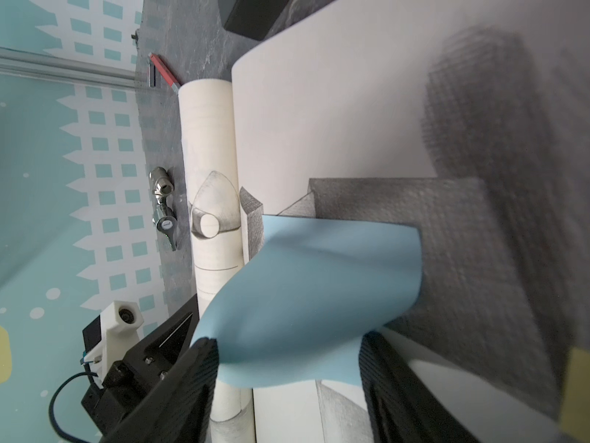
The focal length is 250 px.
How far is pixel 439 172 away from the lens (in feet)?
0.250

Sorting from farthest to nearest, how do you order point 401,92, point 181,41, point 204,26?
point 181,41, point 204,26, point 401,92

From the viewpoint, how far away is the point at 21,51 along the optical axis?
18.98 inches

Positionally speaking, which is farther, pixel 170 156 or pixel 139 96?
pixel 139 96

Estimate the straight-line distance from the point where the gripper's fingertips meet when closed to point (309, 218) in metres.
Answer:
0.054

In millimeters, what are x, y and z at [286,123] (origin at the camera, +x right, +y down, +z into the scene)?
(-4, -45, 122)

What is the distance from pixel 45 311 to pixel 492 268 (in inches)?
27.52

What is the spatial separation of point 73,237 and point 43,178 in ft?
0.421

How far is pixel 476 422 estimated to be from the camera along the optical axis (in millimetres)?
79

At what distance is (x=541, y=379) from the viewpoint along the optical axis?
0.066m

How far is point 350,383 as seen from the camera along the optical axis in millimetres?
103

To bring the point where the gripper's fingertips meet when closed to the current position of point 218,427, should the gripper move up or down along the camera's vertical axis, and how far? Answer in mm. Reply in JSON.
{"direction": "down", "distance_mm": 94}

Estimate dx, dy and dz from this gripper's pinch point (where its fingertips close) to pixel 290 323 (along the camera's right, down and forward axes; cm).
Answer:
(0.0, -1.4, -0.6)

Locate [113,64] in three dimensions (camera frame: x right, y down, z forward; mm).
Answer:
(-431, -346, 565)

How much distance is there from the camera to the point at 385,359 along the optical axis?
0.082 m

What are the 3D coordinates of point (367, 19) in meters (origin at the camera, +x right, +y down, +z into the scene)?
(0.025, -0.065, 0.085)

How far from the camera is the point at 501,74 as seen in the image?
62 mm

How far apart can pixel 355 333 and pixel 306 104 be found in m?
0.091

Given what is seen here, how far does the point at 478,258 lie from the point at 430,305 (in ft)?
0.070

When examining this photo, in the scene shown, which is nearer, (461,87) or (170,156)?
(461,87)

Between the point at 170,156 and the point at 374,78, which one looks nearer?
the point at 374,78

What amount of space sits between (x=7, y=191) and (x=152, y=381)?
0.545 m

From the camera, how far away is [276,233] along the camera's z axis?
131 millimetres

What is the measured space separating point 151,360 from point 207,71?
25.1 cm

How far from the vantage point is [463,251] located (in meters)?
0.075

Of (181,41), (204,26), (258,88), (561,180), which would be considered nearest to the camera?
(561,180)

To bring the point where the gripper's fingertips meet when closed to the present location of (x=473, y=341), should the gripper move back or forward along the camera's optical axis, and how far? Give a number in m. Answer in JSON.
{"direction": "back", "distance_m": 0.020}
